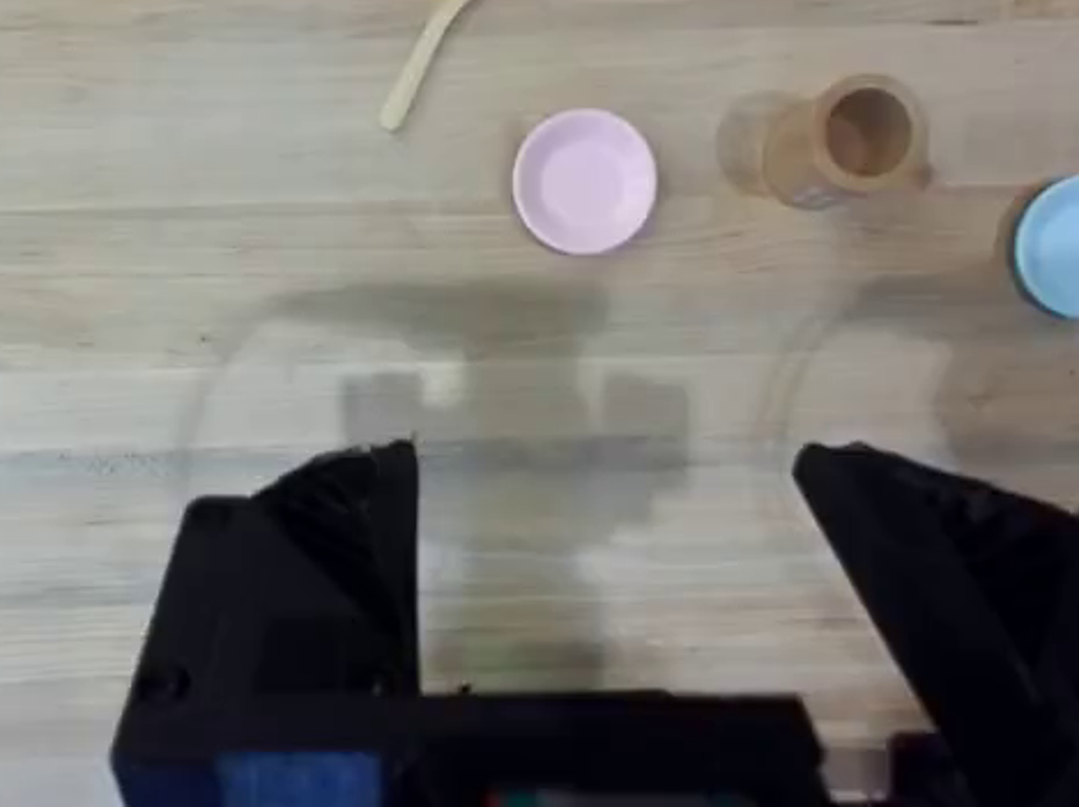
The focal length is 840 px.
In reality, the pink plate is 8.0 cm wide.
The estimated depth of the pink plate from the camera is 46.6 cm.
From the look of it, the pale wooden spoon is 46.7 cm from the camera.
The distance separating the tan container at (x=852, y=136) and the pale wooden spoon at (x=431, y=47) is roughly 23.4 cm.
